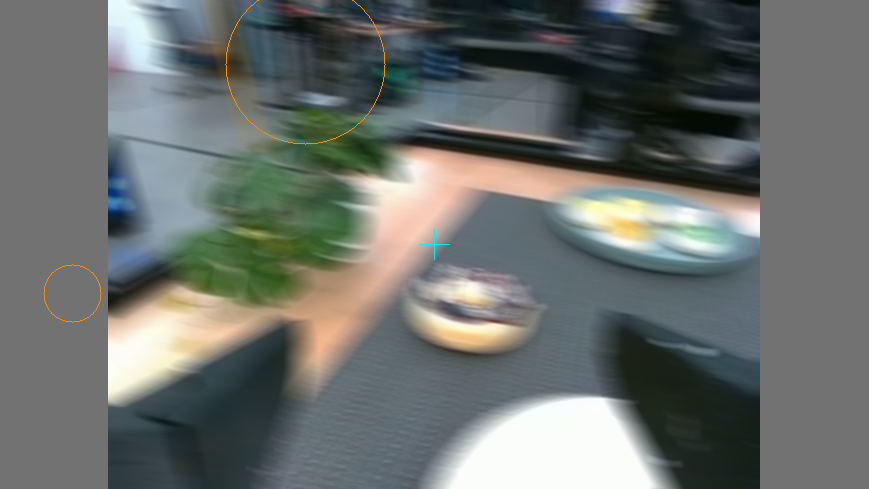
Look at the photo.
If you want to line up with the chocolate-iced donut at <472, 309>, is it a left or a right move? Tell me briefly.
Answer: Right.
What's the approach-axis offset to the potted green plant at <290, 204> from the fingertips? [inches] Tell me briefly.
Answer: About 9.6 inches along the axis.
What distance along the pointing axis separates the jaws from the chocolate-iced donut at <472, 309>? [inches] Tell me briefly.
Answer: Roughly 7.4 inches ahead of the tips.
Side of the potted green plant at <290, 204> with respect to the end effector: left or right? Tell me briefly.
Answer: My answer: left.
